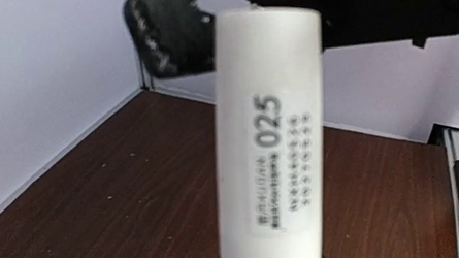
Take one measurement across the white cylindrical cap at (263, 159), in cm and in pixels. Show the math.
True size ≈ 1.5 cm
Endpoints: (217, 160), (321, 159)
Size in the image = √((321 − 217)² + (160 − 159)²) = 104 px
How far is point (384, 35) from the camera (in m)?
0.112
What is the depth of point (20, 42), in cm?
49.5
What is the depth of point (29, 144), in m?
0.532
